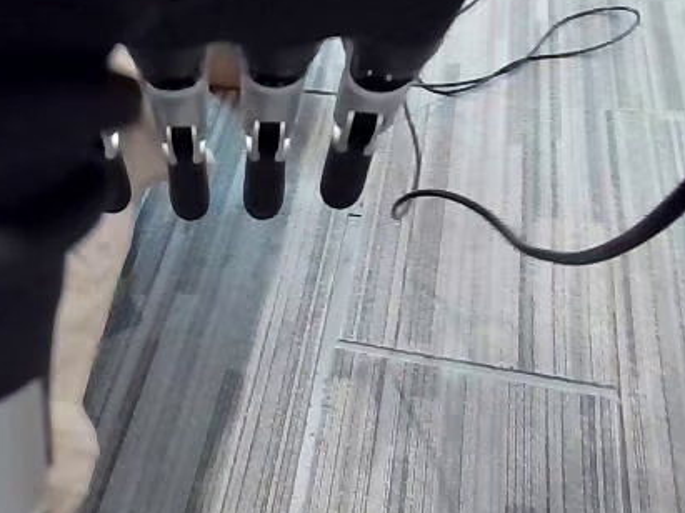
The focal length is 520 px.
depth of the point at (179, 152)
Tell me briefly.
The point at (179, 152) has a depth from the camera of 17.3 cm.
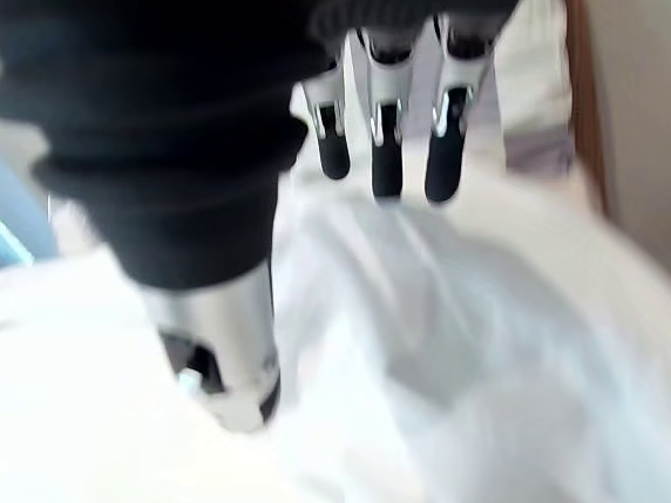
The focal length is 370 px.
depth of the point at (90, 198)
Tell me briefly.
The point at (90, 198) has a depth from the camera of 5.2 cm.
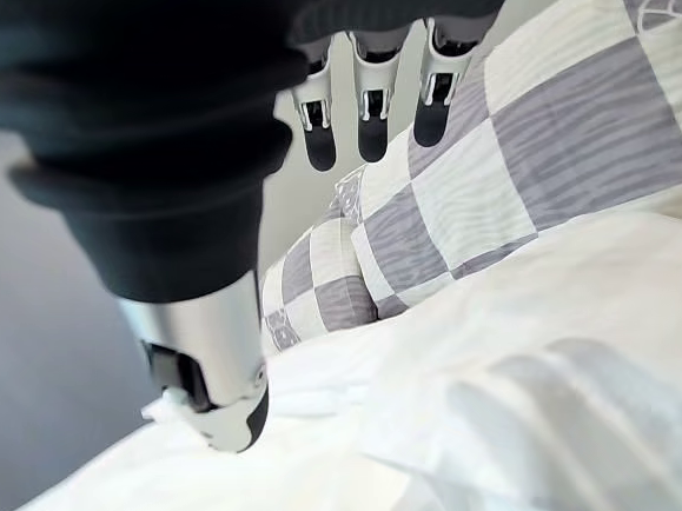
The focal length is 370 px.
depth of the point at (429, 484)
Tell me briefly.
The point at (429, 484) has a depth from the camera of 19.1 cm.
